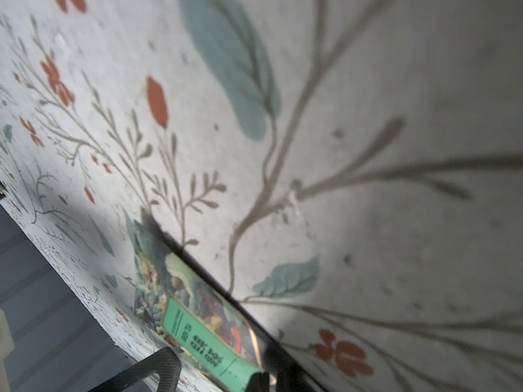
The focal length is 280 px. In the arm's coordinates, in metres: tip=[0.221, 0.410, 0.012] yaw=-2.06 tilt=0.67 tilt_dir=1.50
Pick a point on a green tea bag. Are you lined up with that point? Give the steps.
Green tea bag: at (197, 328)
Spot straight below the gripper: (279, 385)
Gap right in the picture: about -0.037 m
Gap up in the picture: about 0.002 m
Picture right, in the arm's axes = (cos(yaw), sin(yaw)) = (cos(-2.06), sin(-2.06)) = (-0.470, -0.883)
Picture up, in the arm's axes = (-sin(yaw), cos(yaw)) = (0.883, -0.470)
Move = gap right * picture right + gap up * picture up = -0.037 * (-0.470, -0.883) + 0.002 * (0.883, -0.470) = (0.019, 0.032) m
Target = tip + move = (0.221, 0.410) + (0.019, 0.032) = (0.240, 0.442) m
Distance to move = sqrt(0.019^2 + 0.032^2) = 0.037 m
Lined up (within 0.02 m)? 0.037 >= 0.02, so no
